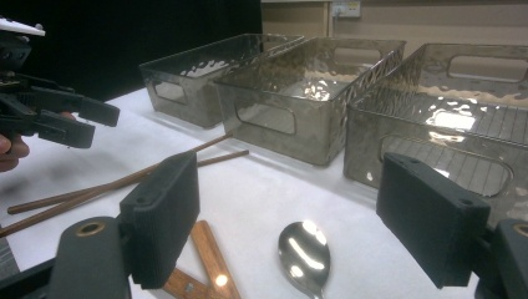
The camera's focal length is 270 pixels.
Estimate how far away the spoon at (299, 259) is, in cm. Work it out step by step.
Actual span: about 3.4 cm
Edge pixels: (280, 259), (329, 259)
Span in the image = 329 - 280 = 49 px
Depth = focal length * actual span / span in the image = 270 * 3.4 / 49 = 18.7 cm
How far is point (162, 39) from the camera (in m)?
0.67
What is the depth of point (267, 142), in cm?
31.9
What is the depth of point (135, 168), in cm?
32.2
